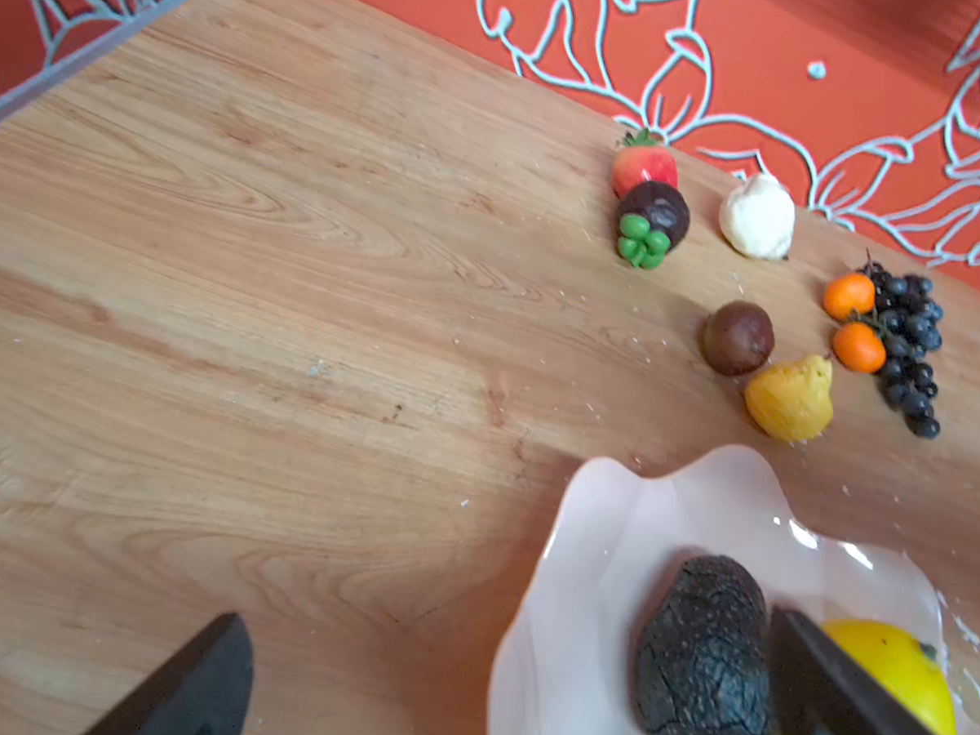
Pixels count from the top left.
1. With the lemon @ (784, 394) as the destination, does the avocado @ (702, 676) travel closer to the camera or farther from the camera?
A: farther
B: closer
A
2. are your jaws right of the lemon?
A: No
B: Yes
A
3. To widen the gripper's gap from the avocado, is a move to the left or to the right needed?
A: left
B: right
A
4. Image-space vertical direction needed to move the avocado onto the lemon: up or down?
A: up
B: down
A
